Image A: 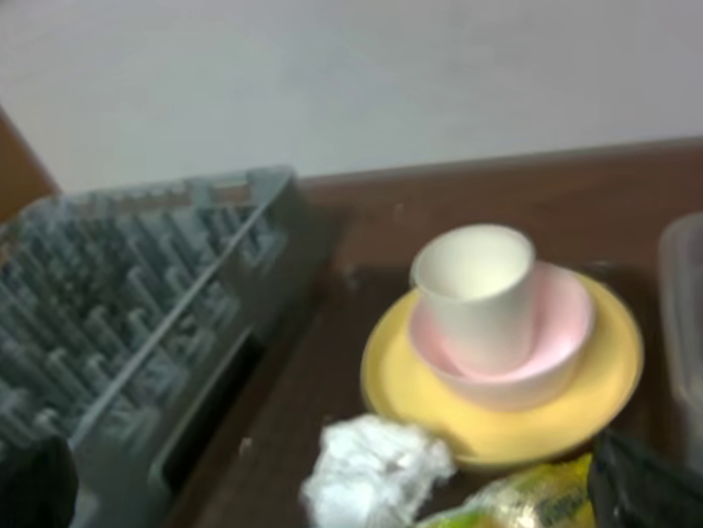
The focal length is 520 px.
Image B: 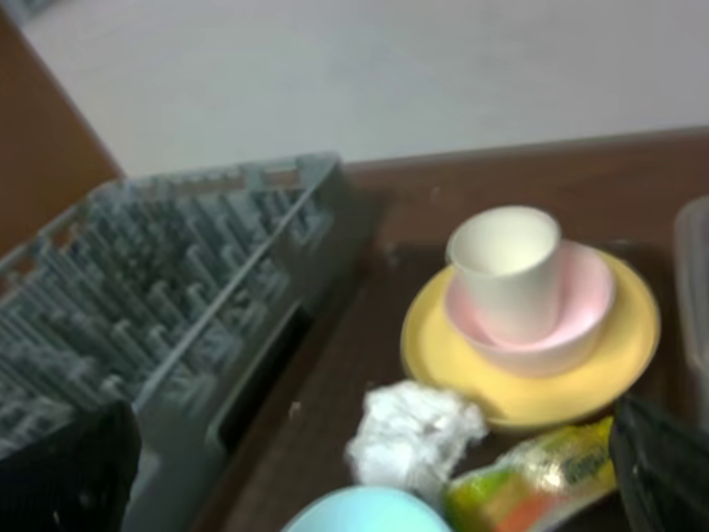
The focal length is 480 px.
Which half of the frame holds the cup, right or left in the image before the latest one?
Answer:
Right.
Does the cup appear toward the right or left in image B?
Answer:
Right.
